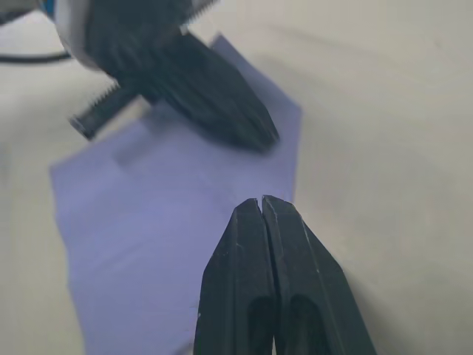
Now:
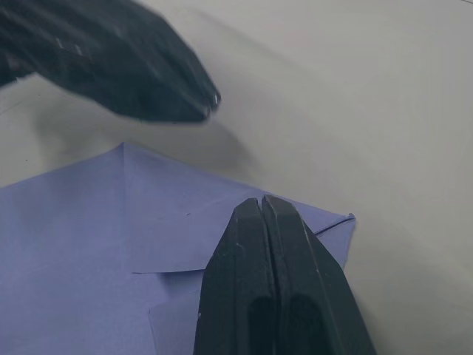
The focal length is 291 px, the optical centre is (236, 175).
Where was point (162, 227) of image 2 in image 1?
[214, 179]
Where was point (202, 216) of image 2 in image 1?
[242, 168]
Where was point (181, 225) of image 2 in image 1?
[228, 176]
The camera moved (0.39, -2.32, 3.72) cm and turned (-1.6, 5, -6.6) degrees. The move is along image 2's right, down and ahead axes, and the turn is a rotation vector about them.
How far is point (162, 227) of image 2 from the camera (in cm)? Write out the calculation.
Same point in image 1: (214, 179)
Lens distortion: small
Without the rotation = (214, 179) rotated by (1.6, -5, 6.6) degrees = (188, 167)
Shift in y = 167 − 227 = -60 px
Pixels from centre = 167 − 175 = -8 px
Depth = (focal length × move down − pixels from centre × move ahead) / shift = (291 × (-2.32) − (-8) × 3.72) / (-60) = (-675.12 − (-29.76)) / (-60) = -645.36 / (-60) = 10.8 cm
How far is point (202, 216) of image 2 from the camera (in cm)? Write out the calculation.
Same point in image 1: (242, 168)
Lens distortion: small
Without the rotation = (242, 168) rotated by (1.6, -5, 6.6) degrees = (218, 159)
Shift in y = 159 − 216 = -57 px
Pixels from centre = 159 − 175 = -16 px
Depth = (focal length × move down − pixels from centre × move ahead) / shift = (291 × (-2.32) − (-16) × 3.72) / (-57) = (-675.12 − (-59.52)) / (-57) = -615.6 / (-57) = 10.8 cm
